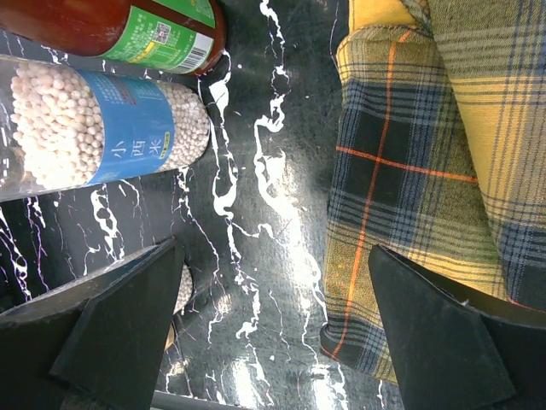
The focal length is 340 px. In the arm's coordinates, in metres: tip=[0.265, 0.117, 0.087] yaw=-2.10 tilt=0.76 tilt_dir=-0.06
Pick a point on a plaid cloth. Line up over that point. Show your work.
Plaid cloth: at (438, 183)
Where the gripper would land: (321, 216)
Error right in the picture ≈ 0.066 m
Error up in the picture ≈ 0.027 m
Picture right, in the arm's axes = (cos(yaw), sin(yaw)) = (cos(-2.10), sin(-2.10)) = (-0.505, -0.863)
Picture up, in the arm's axes = (-sin(yaw), cos(yaw)) = (0.863, -0.505)
Move = error right × picture right + error up × picture up = 0.066 × (-0.505, -0.863) + 0.027 × (0.863, -0.505) = (-0.010, -0.071) m
Target = tip + move = (0.265, 0.117) + (-0.010, -0.071) = (0.255, 0.046) m
Length of the move = √((-0.010)² + (-0.071)²) = 0.072 m
Lined up already (within 0.02 m)? 0.072 ≥ 0.02, so no
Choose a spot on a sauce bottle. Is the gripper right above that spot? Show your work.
Sauce bottle: at (173, 36)
Where the gripper would land: (321, 216)
Error right in the picture ≈ -0.063 m
Error up in the picture ≈ 0.102 m
Picture right, in the arm's axes = (cos(yaw), sin(yaw)) = (cos(-2.10), sin(-2.10)) = (-0.505, -0.863)
Picture up, in the arm's axes = (-sin(yaw), cos(yaw)) = (0.863, -0.505)
Move = error right × picture right + error up × picture up = -0.063 × (-0.505, -0.863) + 0.102 × (0.863, -0.505) = (0.120, 0.003) m
Target = tip + move = (0.265, 0.117) + (0.120, 0.003) = (0.385, 0.120) m
Length of the move = √(0.120² + 0.003²) = 0.120 m
Lined up (within 0.02 m)? 0.120 ≥ 0.02, so no
